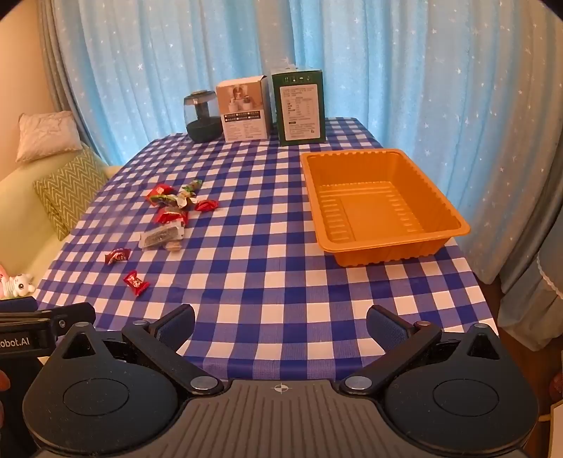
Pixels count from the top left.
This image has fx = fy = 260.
Q: I want the one farther from the camera, the spot at pixel x=315, y=250 or the spot at pixel x=411, y=273.
A: spot at pixel x=315, y=250
Q: Range to the spot at pixel x=304, y=55? [mm]
A: 804
Q: So which is further, the spot at pixel x=454, y=169 or the spot at pixel x=460, y=75?
A: spot at pixel x=454, y=169
Q: Can you measure the spot at pixel x=304, y=55 to the spot at pixel x=422, y=194? [mm]
A: 759
Q: So is the spot at pixel x=422, y=194 further from the camera than 800 mm, would you say? Reply YES or NO.
A: NO
Q: Length of the straight line joining the spot at pixel x=454, y=169 and the spot at pixel x=302, y=136? [mm]
A: 680
